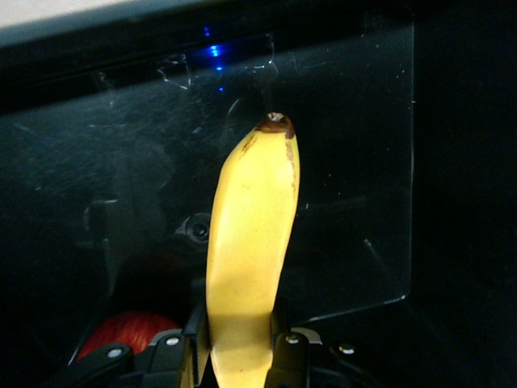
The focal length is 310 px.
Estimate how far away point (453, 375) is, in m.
0.220
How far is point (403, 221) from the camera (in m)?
0.226
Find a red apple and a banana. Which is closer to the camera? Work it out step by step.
Red apple: pixel (133, 329), depth ≈ 21.2 cm
Banana: pixel (255, 200), depth ≈ 12.5 cm
Compare the depths: 12.5 < 21.2
Closer to the camera: banana
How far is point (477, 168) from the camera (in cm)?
16.4
